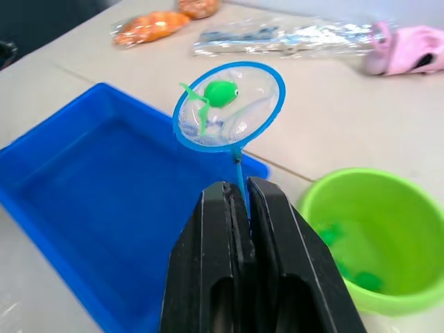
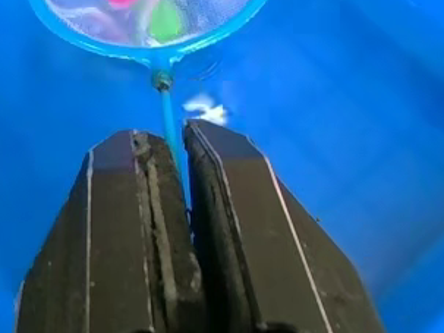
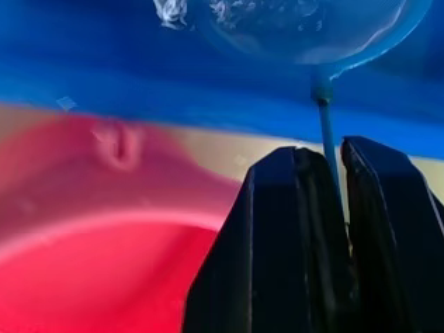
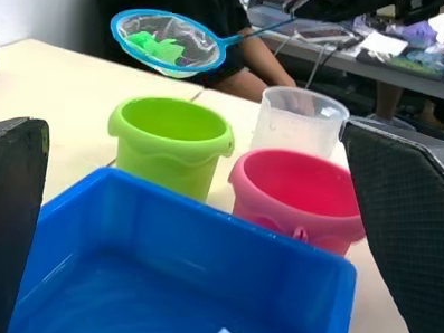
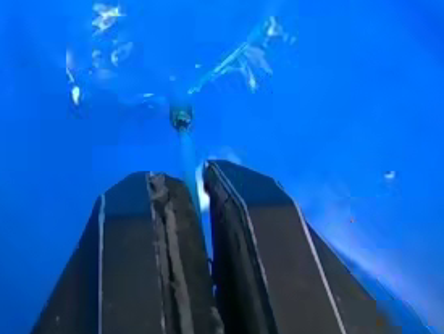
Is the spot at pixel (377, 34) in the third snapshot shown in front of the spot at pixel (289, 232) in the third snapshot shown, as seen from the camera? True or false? false
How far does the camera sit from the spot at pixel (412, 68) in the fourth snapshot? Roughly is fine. 1153 millimeters
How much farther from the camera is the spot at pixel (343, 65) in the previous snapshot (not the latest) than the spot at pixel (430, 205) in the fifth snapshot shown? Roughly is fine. 1045 millimeters
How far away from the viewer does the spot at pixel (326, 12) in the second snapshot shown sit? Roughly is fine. 219 millimeters
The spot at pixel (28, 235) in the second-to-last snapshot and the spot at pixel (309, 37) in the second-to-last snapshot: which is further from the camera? the spot at pixel (309, 37) in the second-to-last snapshot
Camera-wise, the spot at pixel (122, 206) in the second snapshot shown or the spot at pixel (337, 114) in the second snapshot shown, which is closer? the spot at pixel (122, 206) in the second snapshot shown
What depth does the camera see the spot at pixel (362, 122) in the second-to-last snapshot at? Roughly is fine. 97 millimeters
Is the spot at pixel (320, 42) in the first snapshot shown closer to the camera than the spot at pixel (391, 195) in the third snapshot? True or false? false
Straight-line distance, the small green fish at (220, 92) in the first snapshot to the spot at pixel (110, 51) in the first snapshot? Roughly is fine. 503 millimeters
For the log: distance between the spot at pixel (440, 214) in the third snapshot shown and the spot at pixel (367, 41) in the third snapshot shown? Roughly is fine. 111 millimeters
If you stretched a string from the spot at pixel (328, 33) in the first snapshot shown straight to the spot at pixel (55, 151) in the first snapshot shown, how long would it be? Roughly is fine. 508 millimeters
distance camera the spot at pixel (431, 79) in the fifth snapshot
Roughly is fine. 150 millimeters
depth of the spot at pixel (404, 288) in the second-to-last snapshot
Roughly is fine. 80 millimeters
